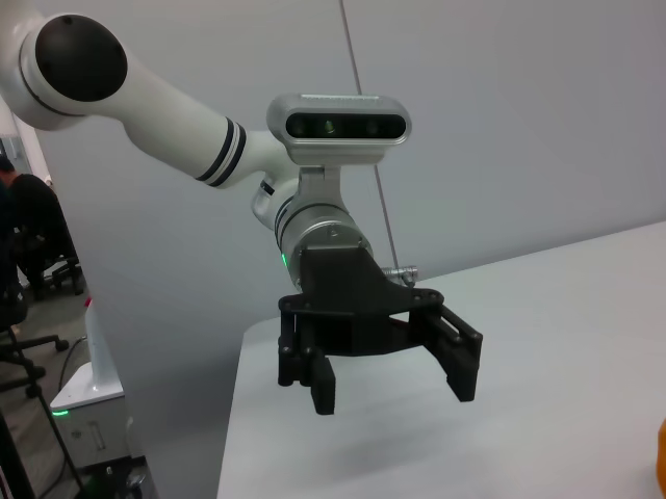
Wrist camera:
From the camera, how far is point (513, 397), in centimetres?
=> approx. 51.9 cm
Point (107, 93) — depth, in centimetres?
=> approx. 41.5 cm
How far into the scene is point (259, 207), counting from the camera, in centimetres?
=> approx. 54.8 cm
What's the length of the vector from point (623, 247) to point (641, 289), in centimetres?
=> approx. 15.1 cm
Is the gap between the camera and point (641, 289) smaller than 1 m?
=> yes
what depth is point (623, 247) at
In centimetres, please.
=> approx. 80.2 cm
